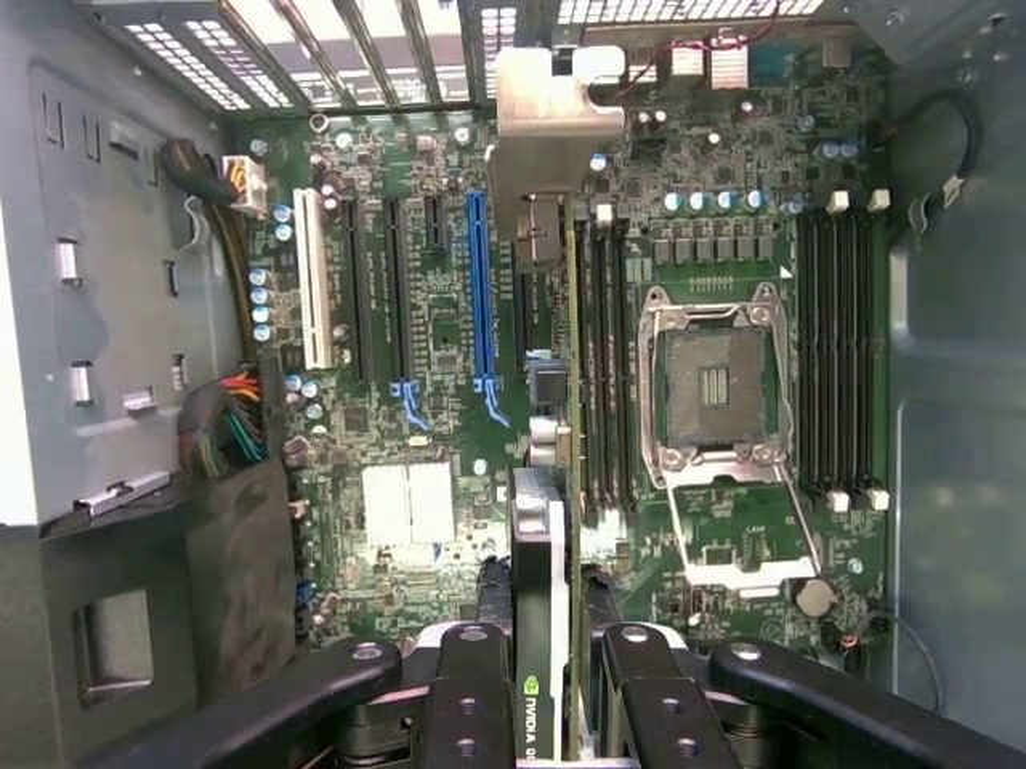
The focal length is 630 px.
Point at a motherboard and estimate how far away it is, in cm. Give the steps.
Position in the image: (725, 316)
Endpoints: (271, 346), (884, 346)
Size in pixels = 884 - 271 = 613 px
Actual size ≈ 31.0 cm
Distance from the camera = focal length * actual size / size in pixels = 630 * 31.0 / 613 = 31.9 cm
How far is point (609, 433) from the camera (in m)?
0.321
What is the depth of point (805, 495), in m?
0.324
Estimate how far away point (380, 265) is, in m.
0.314
